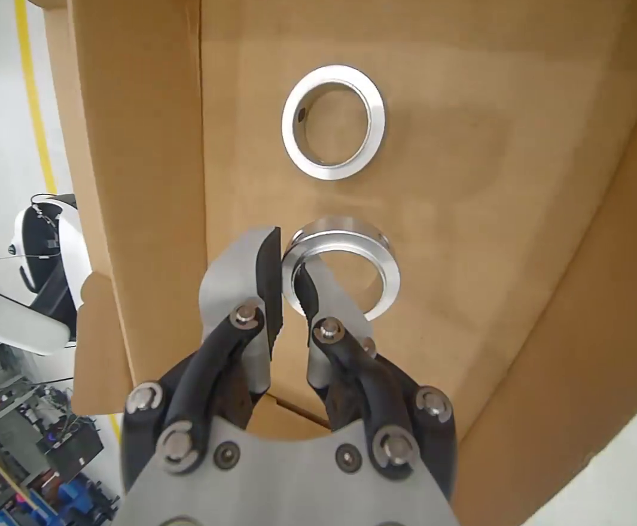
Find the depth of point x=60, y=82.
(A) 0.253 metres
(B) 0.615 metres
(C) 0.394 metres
A
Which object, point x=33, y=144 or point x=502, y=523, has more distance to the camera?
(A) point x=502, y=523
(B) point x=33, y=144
B
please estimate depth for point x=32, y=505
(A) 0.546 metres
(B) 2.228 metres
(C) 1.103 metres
B
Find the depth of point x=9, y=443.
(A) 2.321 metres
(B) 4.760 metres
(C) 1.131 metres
A
